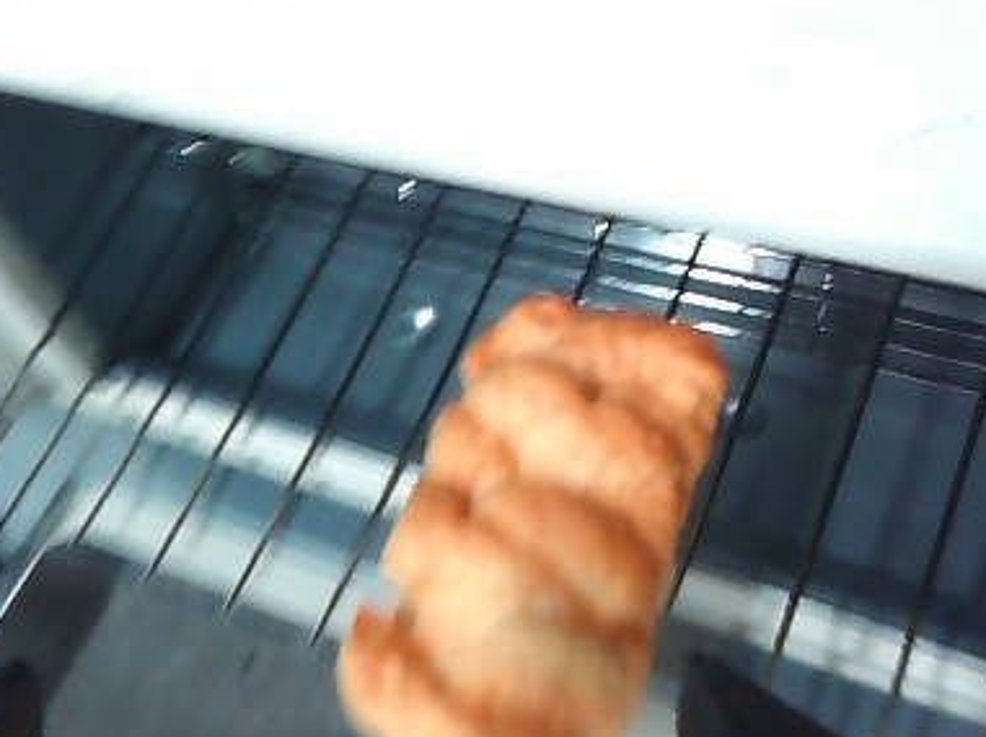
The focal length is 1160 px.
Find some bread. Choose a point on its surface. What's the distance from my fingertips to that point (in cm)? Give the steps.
Where the fingertips would meet: pixel (366, 695), depth: about 12.3 cm
Bread: pixel (544, 536), depth: about 21.4 cm
Forward = object depth - fingertip depth = 21.4 - 12.3 = 9.1 cm
Right of the fingertips: about 3.4 cm
Down from the fingertips: about -0.7 cm
Total distance = sqrt(forward^2 + right^2 + down^2) = sqrt(9.1^2 + 3.4^2 + (-0.7)^2) = 9.7 cm
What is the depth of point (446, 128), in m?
0.156
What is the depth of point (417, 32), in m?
0.166
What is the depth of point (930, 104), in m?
0.139
